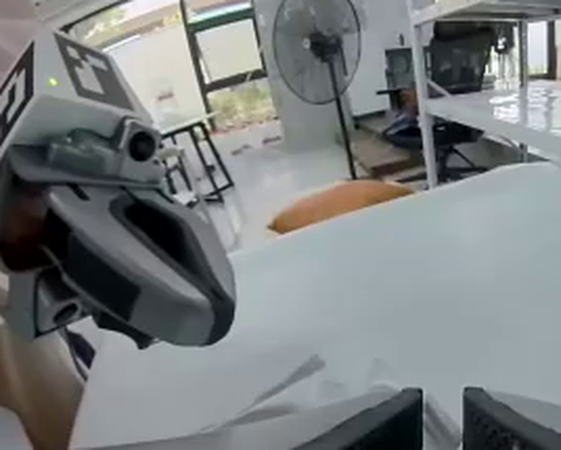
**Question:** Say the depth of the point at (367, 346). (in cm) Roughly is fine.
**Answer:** about 22 centimetres

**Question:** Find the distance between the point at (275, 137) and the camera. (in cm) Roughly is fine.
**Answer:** about 420 centimetres

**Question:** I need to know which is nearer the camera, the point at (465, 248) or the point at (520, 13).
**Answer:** the point at (465, 248)

